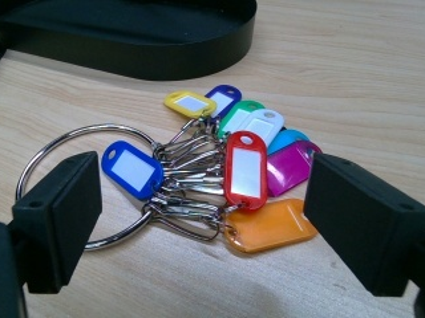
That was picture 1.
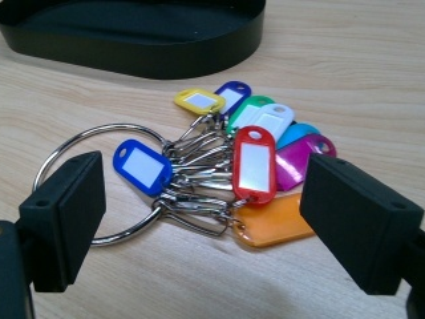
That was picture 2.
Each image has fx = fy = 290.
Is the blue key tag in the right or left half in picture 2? Left
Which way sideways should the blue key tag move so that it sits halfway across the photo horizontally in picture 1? Right
